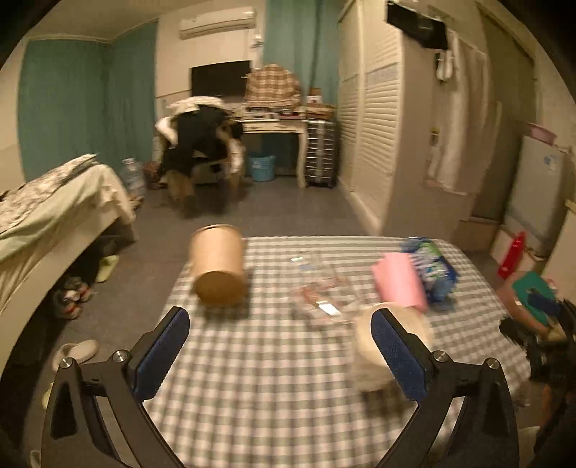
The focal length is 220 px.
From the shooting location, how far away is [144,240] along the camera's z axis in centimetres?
134.5

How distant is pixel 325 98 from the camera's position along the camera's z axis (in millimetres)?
1987

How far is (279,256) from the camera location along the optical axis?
0.382 metres

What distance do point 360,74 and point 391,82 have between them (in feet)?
1.667

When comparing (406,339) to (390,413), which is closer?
(406,339)

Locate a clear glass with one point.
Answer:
(320, 288)

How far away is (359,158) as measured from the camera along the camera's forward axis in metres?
1.629

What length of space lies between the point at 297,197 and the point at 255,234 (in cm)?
72.2

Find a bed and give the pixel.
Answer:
(47,223)

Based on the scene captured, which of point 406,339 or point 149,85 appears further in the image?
point 149,85

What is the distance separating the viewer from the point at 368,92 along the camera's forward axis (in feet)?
4.218

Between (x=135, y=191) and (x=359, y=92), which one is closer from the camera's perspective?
(x=359, y=92)

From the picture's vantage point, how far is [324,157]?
6.564 ft

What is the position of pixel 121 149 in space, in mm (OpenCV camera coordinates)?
(-2263, -1396, 2354)

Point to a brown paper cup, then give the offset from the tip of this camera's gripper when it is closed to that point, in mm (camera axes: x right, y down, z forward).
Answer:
(218, 274), offset (-72, -3, 121)

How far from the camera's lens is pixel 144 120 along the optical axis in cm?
216.0

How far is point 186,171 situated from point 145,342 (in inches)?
62.04

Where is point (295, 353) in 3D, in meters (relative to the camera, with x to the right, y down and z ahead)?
(0.018, 0.120, 0.229)

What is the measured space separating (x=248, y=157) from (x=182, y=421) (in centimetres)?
238.4

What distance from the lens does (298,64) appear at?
5.844ft
